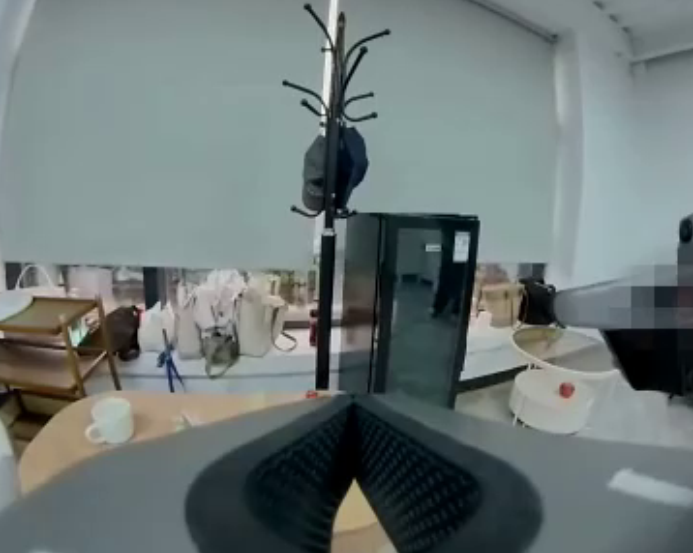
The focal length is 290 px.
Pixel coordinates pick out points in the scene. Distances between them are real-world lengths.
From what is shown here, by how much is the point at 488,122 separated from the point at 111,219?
7.066ft

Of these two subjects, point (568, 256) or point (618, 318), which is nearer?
point (618, 318)

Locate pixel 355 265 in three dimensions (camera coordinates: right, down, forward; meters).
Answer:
(0.034, -0.042, 1.147)

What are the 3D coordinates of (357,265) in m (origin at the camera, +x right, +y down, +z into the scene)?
(0.041, -0.041, 1.133)

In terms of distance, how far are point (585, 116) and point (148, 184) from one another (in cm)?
275.7

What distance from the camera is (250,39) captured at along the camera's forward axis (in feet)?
3.713

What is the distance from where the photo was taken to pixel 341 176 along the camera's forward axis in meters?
0.897

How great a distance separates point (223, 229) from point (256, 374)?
0.692 meters

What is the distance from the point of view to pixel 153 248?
1240mm

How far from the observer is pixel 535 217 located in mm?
1801

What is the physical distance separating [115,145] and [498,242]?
2.209 meters

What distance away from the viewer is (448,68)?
141.2 centimetres

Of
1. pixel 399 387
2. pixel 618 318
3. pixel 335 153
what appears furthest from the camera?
pixel 399 387

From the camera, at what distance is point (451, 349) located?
107.1cm

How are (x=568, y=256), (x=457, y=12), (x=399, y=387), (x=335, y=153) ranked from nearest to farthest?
(x=335, y=153), (x=399, y=387), (x=457, y=12), (x=568, y=256)

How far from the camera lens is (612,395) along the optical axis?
4.130 feet

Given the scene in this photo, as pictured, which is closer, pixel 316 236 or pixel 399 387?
pixel 399 387

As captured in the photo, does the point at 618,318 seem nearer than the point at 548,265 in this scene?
Yes

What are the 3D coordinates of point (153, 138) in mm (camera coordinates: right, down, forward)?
(-901, -628, 1131)

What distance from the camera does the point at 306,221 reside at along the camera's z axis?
4.608 feet

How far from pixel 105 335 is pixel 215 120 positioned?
3.412 ft

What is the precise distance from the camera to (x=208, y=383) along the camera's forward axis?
1.252 meters

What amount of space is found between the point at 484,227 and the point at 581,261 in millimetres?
868
